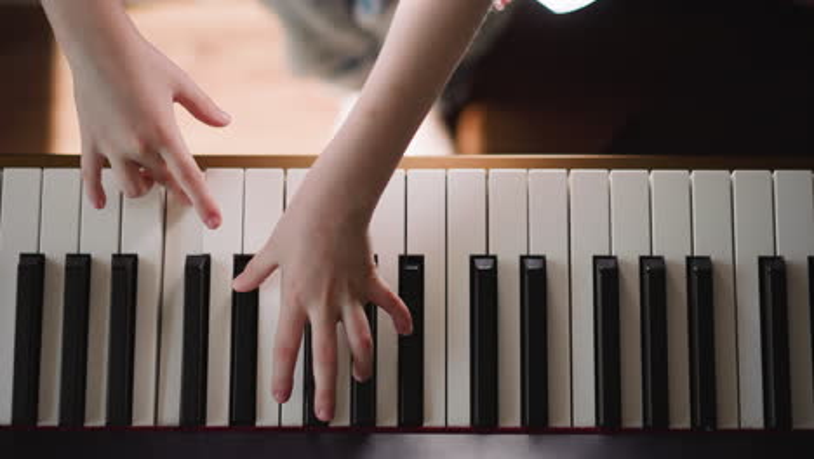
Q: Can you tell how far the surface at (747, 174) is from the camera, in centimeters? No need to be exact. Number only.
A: 66
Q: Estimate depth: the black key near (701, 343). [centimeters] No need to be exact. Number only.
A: 64
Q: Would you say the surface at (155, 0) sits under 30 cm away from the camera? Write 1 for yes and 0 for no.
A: 0
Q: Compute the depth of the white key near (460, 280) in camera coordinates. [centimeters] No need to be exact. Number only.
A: 64
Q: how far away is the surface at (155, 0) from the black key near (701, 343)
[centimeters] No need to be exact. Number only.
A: 39
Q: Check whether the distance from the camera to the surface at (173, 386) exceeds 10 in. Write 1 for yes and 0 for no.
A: 1
